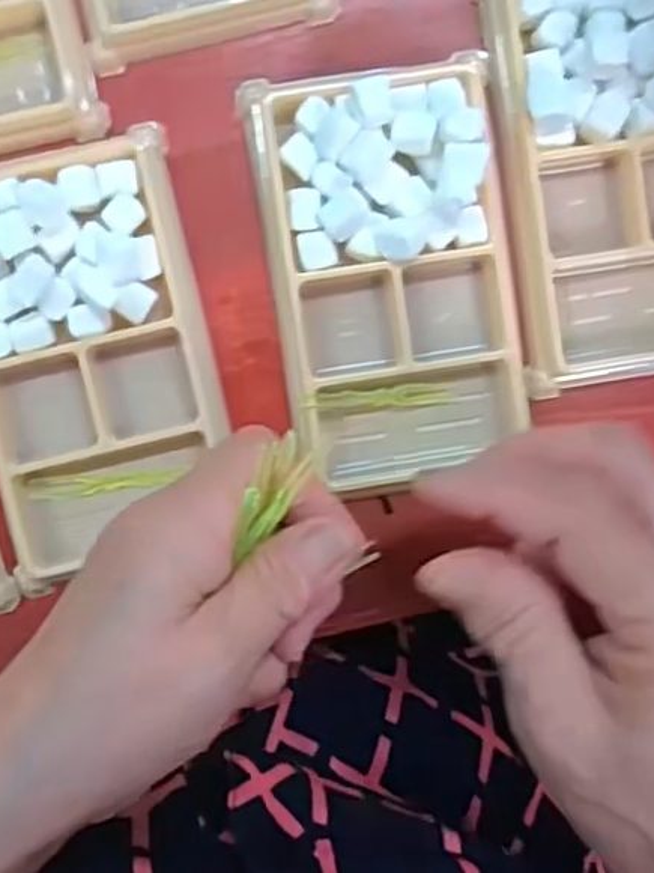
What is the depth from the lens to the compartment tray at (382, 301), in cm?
28.8
